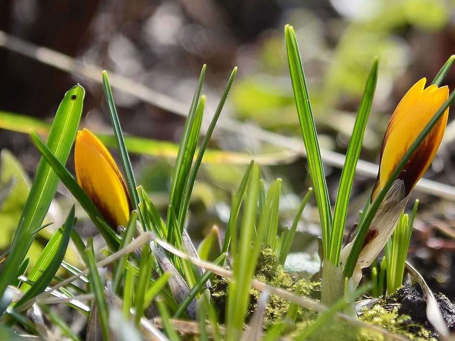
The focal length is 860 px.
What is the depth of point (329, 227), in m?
0.217
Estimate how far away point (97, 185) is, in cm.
21.1
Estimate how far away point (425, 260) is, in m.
0.305
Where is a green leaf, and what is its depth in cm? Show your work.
Position in the image: (309, 137)
Edge pixels: (289, 27), (330, 251)
Size in the image = sqrt((330 - 289)**2 + (251 - 27)**2) = 228 px
True size ~ 5.7 cm
Distance = focal length * true size / size in the image = 860 * 5.7 / 228 = 21.5 cm
